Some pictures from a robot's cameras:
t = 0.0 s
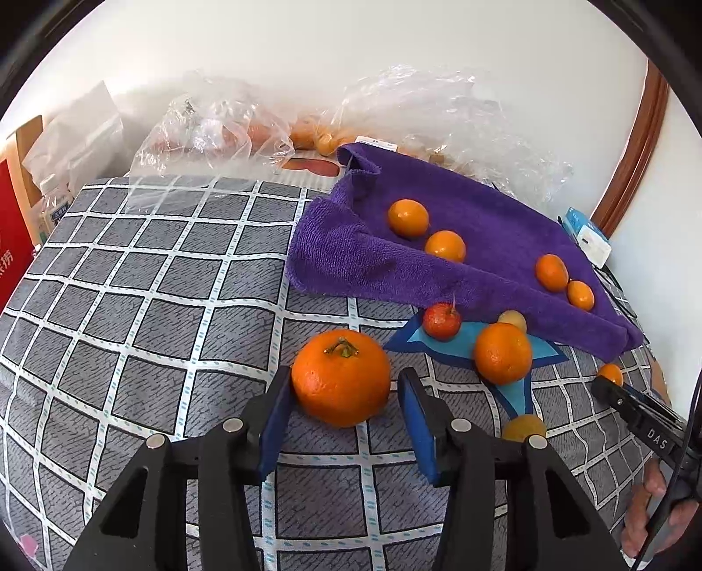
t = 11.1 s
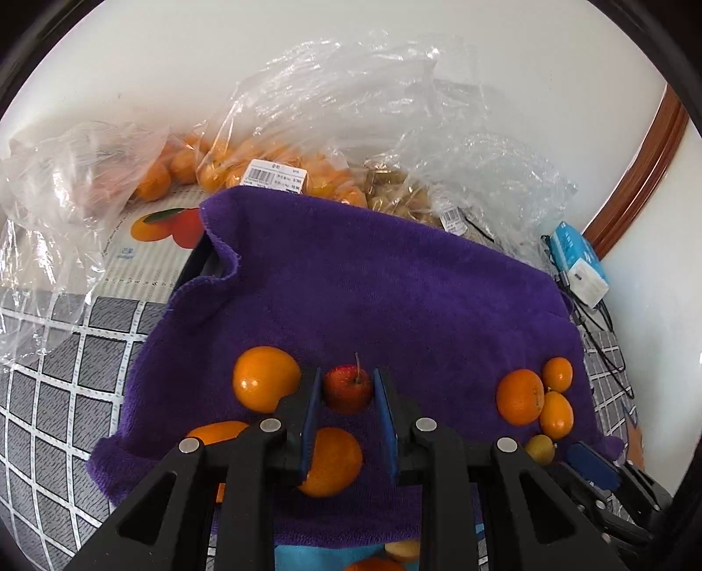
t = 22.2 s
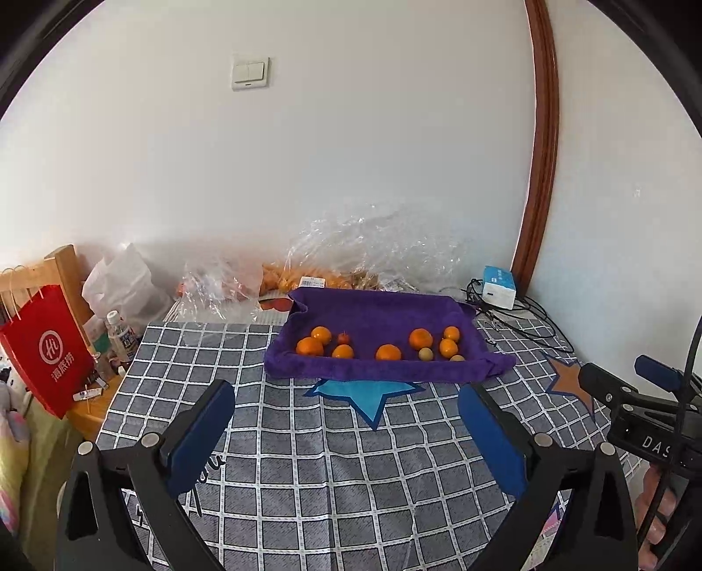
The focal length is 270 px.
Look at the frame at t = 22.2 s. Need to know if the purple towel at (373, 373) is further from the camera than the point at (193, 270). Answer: no
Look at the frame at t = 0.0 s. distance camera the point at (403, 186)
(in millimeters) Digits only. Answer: 284
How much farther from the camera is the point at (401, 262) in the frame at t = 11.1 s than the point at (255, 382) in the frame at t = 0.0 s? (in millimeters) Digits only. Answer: 101
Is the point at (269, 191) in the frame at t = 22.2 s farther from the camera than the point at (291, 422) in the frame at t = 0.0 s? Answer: yes
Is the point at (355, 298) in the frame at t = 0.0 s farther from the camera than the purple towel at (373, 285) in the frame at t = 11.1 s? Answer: no
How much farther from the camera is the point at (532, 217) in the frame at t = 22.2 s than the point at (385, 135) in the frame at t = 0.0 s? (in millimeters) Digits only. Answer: 306
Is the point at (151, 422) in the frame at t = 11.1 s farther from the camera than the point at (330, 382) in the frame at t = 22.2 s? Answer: no
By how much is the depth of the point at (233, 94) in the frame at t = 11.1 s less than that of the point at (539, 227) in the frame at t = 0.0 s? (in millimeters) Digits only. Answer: 123
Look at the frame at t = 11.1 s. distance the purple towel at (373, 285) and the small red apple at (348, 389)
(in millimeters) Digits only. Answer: 101
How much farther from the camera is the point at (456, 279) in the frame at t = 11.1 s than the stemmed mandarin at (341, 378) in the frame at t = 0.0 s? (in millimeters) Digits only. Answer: 130
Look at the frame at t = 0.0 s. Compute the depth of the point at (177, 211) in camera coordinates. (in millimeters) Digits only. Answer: 181
